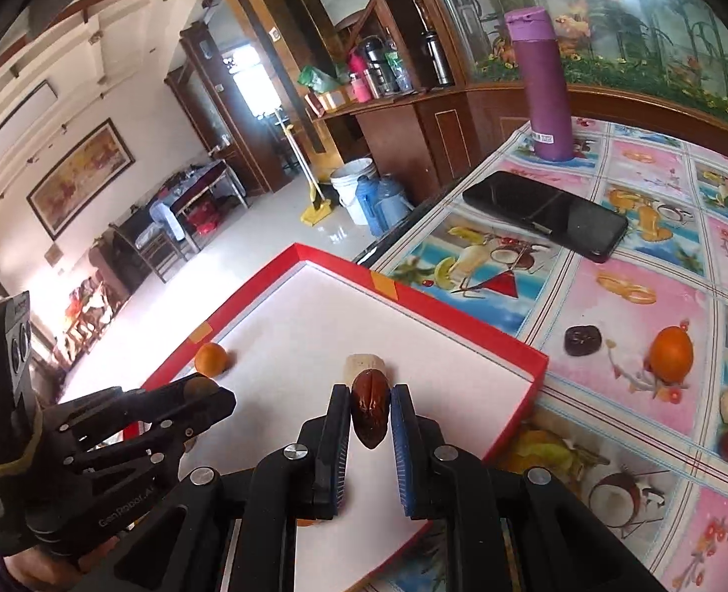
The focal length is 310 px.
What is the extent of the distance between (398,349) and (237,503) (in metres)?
0.148

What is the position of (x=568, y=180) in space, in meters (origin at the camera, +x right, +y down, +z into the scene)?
(0.244, -0.143, 0.290)

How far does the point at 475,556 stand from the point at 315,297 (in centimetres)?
24.6

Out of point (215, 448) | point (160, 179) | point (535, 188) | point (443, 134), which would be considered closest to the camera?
point (215, 448)

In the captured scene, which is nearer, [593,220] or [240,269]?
[593,220]

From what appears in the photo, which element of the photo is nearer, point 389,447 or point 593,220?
point 389,447

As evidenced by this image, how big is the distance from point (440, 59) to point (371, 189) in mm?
822

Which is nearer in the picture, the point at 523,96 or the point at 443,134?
the point at 523,96

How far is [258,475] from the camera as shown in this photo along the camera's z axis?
0.214 feet

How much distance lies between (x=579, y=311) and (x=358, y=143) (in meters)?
2.108

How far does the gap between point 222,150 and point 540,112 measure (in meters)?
4.308

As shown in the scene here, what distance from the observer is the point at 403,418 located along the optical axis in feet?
0.308

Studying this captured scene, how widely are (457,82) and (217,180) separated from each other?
119.02 inches

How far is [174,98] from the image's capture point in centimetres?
350.2

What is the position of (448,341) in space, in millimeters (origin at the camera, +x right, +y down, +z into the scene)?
(53, 28, 187)

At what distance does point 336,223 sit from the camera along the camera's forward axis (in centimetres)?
218.4

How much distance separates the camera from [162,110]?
3.448 m

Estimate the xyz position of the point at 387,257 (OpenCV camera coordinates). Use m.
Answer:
(0.022, -0.036, 0.285)

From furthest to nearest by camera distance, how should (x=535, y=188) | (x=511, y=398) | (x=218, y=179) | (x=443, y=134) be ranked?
(x=218, y=179) → (x=443, y=134) → (x=535, y=188) → (x=511, y=398)

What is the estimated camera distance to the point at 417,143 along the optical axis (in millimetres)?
1351

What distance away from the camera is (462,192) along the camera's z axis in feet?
1.022

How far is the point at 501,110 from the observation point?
104.6 cm

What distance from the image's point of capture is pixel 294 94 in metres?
1.755
